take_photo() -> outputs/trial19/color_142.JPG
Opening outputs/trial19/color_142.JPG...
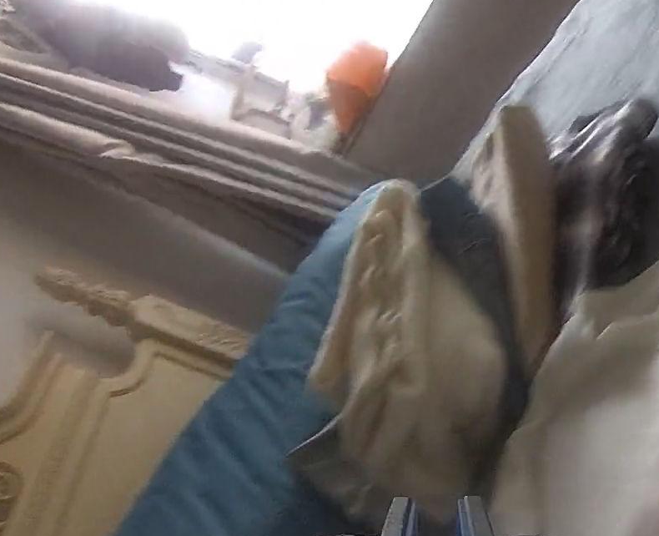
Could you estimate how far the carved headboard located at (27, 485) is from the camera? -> 1218 mm
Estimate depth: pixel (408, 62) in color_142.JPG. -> 1634 mm
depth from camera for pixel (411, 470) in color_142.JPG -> 576 mm
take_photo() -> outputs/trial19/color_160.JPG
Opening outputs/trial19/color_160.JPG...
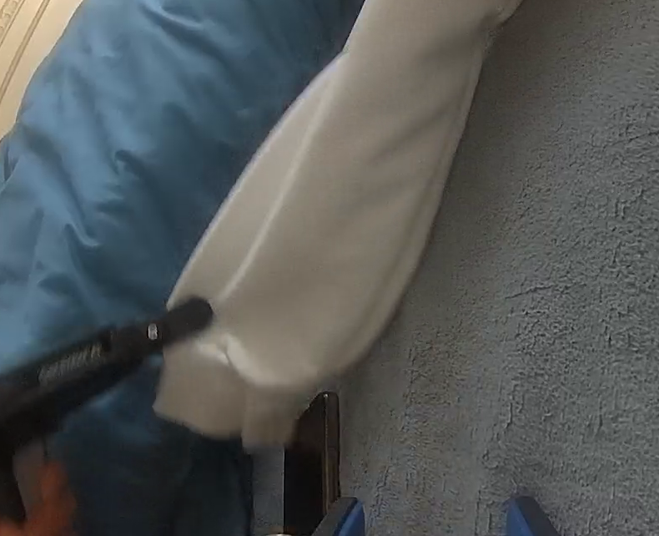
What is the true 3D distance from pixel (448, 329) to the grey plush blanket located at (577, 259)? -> 66 mm
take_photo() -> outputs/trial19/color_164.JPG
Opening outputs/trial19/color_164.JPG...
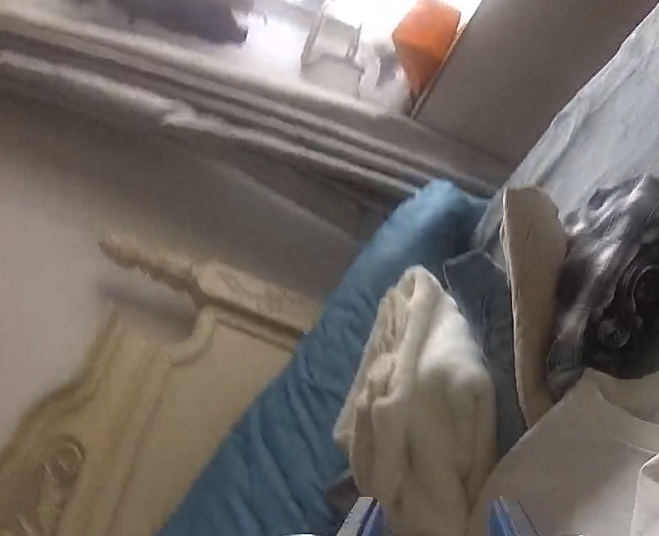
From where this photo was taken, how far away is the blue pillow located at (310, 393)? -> 976 mm
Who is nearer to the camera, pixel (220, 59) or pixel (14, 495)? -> Pixel (14, 495)
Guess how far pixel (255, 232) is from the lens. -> 1809 mm
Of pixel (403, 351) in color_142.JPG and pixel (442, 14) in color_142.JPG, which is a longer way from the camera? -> Pixel (442, 14) in color_142.JPG
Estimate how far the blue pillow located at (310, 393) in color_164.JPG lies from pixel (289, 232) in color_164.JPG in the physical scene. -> 899 mm
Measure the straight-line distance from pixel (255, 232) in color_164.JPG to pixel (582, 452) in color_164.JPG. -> 1457 mm
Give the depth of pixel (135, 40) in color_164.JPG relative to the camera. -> 1733 mm
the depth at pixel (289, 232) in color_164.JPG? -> 1820 mm
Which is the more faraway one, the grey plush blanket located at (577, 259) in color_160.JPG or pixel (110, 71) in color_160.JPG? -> Pixel (110, 71) in color_160.JPG
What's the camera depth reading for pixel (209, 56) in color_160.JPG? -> 428 mm
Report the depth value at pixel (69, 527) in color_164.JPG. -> 1239 mm
